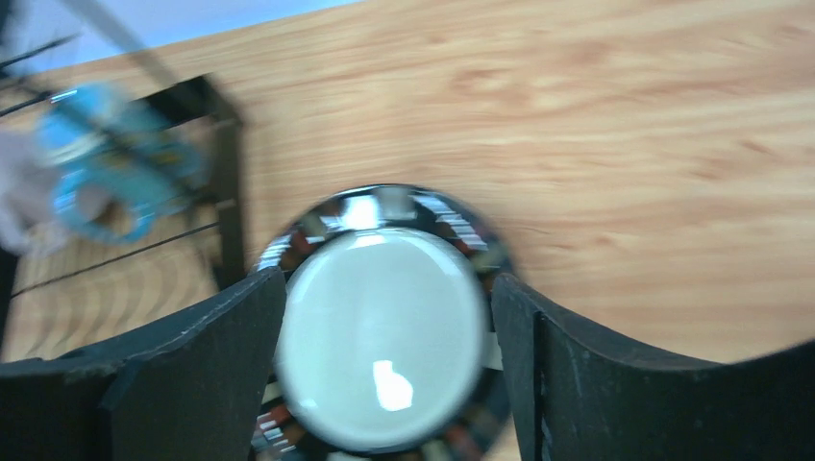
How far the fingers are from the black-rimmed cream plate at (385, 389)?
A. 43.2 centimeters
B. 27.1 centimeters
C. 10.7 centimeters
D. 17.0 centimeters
D
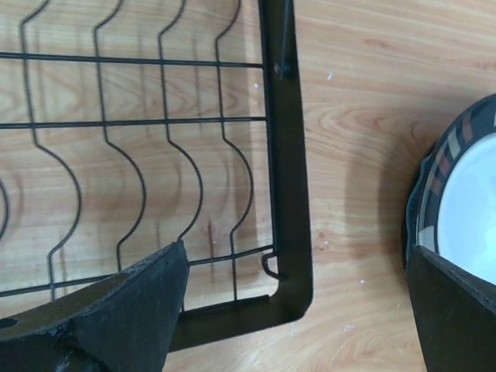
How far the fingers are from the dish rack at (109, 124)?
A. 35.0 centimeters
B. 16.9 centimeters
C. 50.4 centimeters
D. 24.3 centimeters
B
